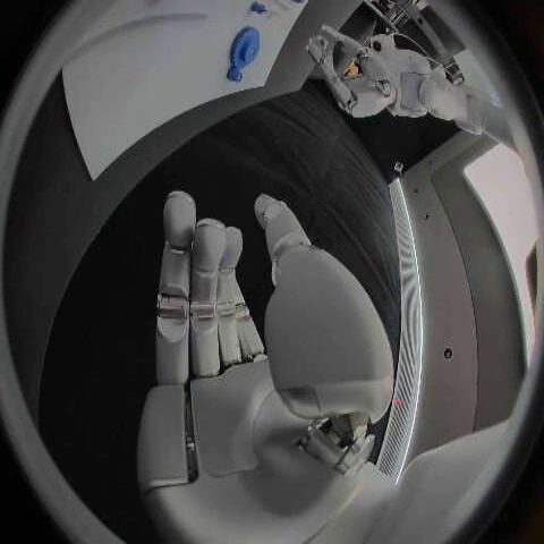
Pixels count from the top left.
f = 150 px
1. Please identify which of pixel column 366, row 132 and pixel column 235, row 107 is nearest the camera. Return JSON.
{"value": "pixel column 235, row 107"}
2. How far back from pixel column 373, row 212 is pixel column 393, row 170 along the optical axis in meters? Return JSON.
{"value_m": 0.63}
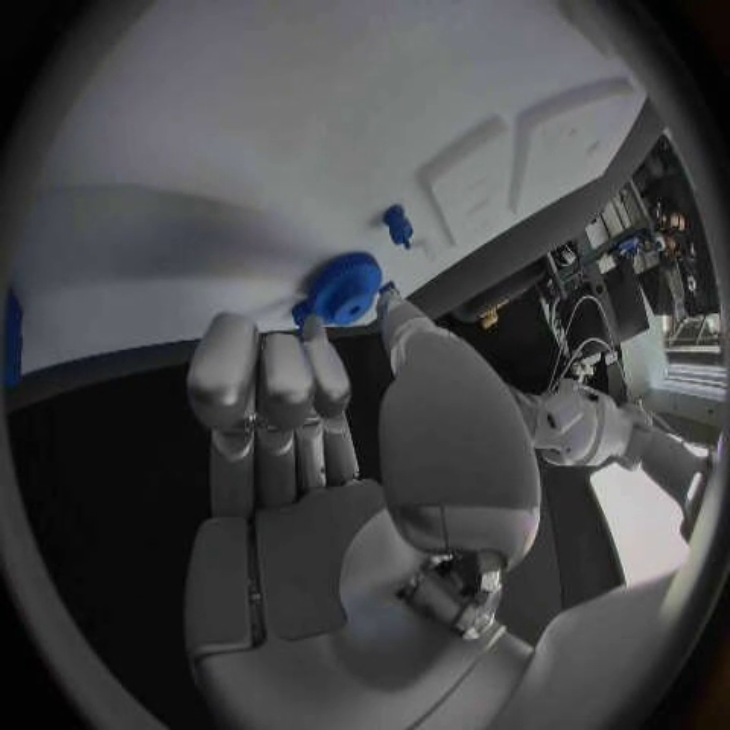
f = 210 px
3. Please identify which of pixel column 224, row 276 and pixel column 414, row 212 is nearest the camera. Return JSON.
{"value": "pixel column 224, row 276"}
